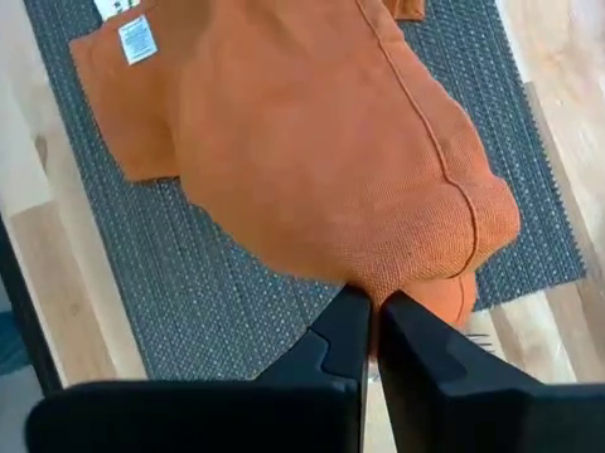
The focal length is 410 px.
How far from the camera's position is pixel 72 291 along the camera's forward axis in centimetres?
36.3

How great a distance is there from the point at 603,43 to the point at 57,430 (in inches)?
14.83

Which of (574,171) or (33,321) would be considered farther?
(33,321)

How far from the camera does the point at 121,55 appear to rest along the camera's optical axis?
0.318 metres

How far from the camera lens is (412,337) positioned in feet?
0.231

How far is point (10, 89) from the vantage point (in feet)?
1.204

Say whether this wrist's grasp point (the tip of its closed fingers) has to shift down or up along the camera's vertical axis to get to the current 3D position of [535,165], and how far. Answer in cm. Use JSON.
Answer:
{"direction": "up", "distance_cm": 6.5}

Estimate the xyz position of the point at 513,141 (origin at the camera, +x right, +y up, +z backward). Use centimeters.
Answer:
(15.8, 6.4, -29.5)

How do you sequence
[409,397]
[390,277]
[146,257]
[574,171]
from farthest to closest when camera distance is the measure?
1. [146,257]
2. [574,171]
3. [390,277]
4. [409,397]

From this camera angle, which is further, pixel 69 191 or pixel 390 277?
pixel 69 191

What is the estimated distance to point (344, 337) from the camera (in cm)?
7.0

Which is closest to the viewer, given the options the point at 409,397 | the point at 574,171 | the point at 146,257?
the point at 409,397

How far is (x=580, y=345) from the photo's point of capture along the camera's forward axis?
29.1 centimetres

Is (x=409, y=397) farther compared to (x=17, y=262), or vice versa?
(x=17, y=262)

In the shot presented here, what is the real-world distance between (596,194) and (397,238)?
26.1 centimetres

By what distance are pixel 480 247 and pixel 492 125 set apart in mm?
221

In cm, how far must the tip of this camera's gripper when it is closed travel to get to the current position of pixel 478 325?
23.5

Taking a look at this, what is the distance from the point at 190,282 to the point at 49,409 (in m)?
0.316

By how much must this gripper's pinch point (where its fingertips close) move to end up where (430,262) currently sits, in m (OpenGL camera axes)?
(0.016, 0.009, -0.001)

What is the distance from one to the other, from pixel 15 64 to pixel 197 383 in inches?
16.98

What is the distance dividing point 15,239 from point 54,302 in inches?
2.54

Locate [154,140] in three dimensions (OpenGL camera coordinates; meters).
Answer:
(-0.114, 0.067, -0.328)

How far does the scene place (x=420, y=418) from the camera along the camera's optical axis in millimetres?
65

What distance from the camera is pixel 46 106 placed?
1.186 feet

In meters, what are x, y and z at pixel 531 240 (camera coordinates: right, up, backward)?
(0.172, -0.011, -0.295)

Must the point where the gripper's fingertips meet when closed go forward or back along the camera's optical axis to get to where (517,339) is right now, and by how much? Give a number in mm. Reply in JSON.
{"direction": "forward", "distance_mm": 191}

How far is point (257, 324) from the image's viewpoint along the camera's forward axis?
1.096 feet
